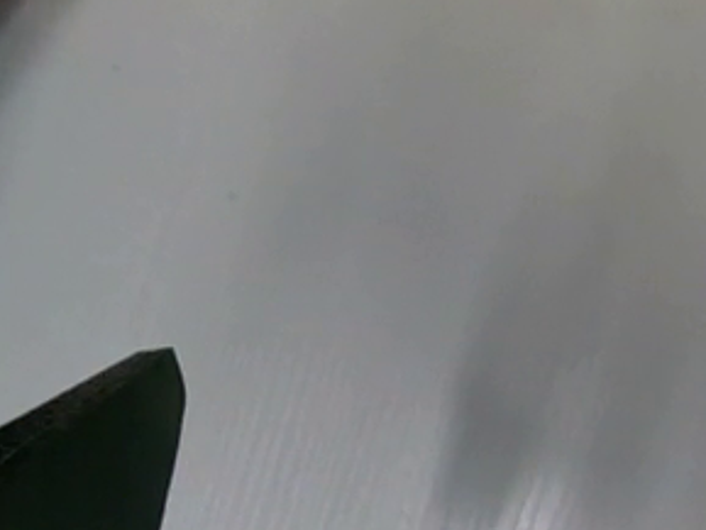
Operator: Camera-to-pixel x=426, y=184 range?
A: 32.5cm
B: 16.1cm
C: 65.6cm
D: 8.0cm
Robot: A: 32.5cm
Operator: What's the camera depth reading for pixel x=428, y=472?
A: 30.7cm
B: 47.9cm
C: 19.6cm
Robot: A: 30.7cm
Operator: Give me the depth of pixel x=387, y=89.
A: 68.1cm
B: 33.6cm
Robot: B: 33.6cm
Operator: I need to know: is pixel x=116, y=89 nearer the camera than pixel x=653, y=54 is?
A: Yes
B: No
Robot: B: No
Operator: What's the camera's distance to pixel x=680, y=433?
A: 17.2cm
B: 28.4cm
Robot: B: 28.4cm
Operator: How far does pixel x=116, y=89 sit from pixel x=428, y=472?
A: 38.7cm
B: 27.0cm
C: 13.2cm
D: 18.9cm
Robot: D: 18.9cm
